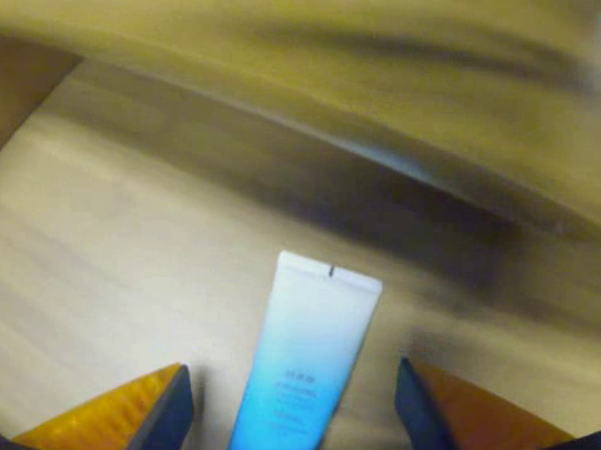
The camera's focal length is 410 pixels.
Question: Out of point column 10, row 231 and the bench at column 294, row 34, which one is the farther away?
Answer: point column 10, row 231

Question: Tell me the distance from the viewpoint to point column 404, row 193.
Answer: 21 cm

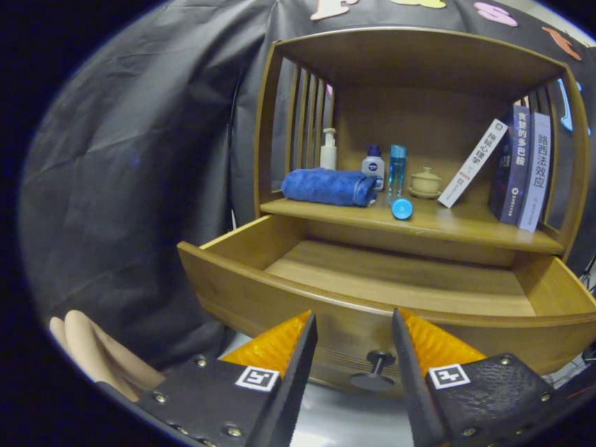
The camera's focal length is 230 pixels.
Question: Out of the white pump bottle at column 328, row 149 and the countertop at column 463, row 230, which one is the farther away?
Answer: the white pump bottle

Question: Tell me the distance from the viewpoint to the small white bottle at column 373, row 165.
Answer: 57 cm

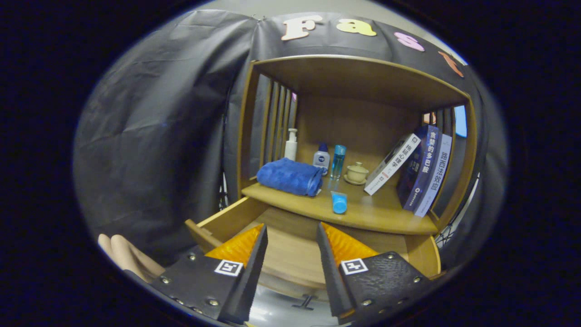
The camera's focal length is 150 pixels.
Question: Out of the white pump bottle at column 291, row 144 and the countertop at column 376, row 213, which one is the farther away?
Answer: the white pump bottle

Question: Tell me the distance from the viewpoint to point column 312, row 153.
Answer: 66 cm

